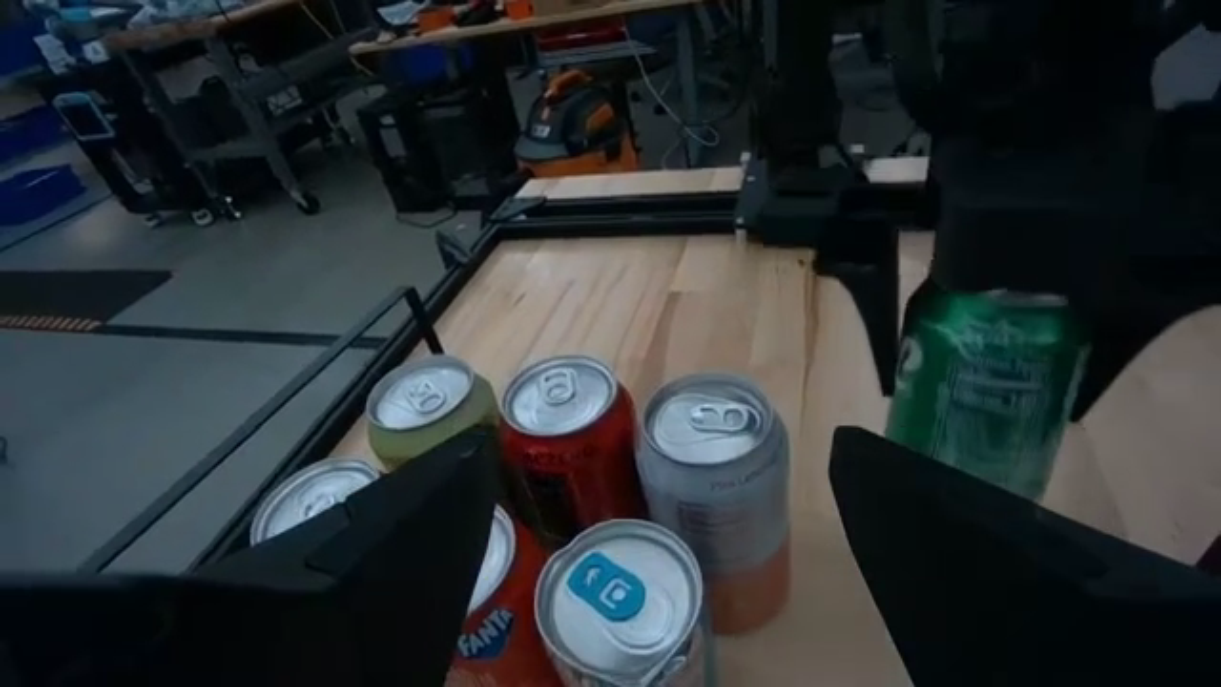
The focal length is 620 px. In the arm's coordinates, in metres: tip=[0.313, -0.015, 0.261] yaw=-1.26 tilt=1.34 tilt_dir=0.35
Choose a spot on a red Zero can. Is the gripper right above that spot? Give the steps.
Red Zero can: at (569, 409)
Going straight down, the gripper lands: below the image
Offset right in the image: about -0.046 m
Offset up in the image: about 0.135 m
Image right, in the arm's axes = (cos(yaw), sin(yaw)) = (cos(-1.26), sin(-1.26)) = (0.306, -0.952)
Image up, in the arm's axes = (-sin(yaw), cos(yaw)) = (0.952, 0.306)
Move = offset right * image right + offset up * image up = -0.046 * (0.306, -0.952) + 0.135 * (0.952, 0.306) = (0.114, 0.085) m
Target = tip + move = (0.313, -0.015) + (0.114, 0.085) = (0.427, 0.070) m
Distance to move = sqrt(0.114^2 + 0.085^2) = 0.142 m
Lined up (within 0.02 m)? 0.142 >= 0.02, so no
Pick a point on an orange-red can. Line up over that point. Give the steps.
Orange-red can: at (502, 659)
Going straight down, the gripper lands: below the image
Offset right in the image: about -0.069 m
Offset up in the image: about 0.038 m
Image right, in the arm's axes = (cos(yaw), sin(yaw)) = (cos(-1.26), sin(-1.26)) = (0.306, -0.952)
Image up, in the arm's axes = (-sin(yaw), cos(yaw)) = (0.952, 0.306)
Move = offset right * image right + offset up * image up = -0.069 * (0.306, -0.952) + 0.038 * (0.952, 0.306) = (0.015, 0.077) m
Target = tip + move = (0.313, -0.015) + (0.015, 0.077) = (0.328, 0.062) m
Distance to move = sqrt(0.015^2 + 0.077^2) = 0.078 m
Lined up before moving (within 0.02 m)? 0.078 >= 0.02, so no
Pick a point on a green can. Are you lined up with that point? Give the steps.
Green can: at (998, 334)
Going straight down, the gripper lands: below the image
Offset right in the image: about 0.103 m
Offset up in the image: about 0.079 m
Image right, in the arm's axes = (cos(yaw), sin(yaw)) = (cos(-1.26), sin(-1.26)) = (0.306, -0.952)
Image up, in the arm's axes = (-sin(yaw), cos(yaw)) = (0.952, 0.306)
Move = offset right * image right + offset up * image up = 0.103 * (0.306, -0.952) + 0.079 * (0.952, 0.306) = (0.107, -0.074) m
Target = tip + move = (0.313, -0.015) + (0.107, -0.074) = (0.420, -0.089) m
Distance to move = sqrt(0.107^2 + (-0.074)^2) = 0.130 m
Lined up (within 0.02 m)? 0.130 >= 0.02, so no
